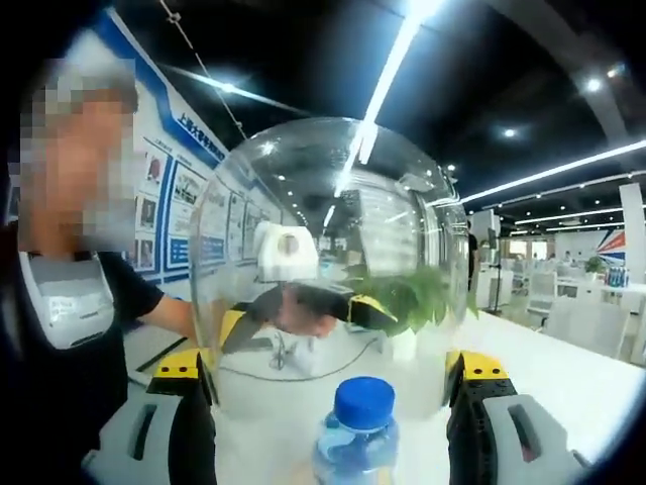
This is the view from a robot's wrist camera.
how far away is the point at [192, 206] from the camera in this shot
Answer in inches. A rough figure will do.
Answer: About 79in from the camera.
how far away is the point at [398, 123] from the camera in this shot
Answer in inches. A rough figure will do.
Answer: About 97in from the camera.
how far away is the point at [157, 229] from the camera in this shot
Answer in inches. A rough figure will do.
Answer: About 57in from the camera.
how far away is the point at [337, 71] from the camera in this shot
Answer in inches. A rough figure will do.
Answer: About 66in from the camera.
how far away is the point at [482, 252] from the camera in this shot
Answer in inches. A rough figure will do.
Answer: About 127in from the camera.
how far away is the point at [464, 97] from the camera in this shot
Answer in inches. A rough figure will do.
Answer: About 64in from the camera.
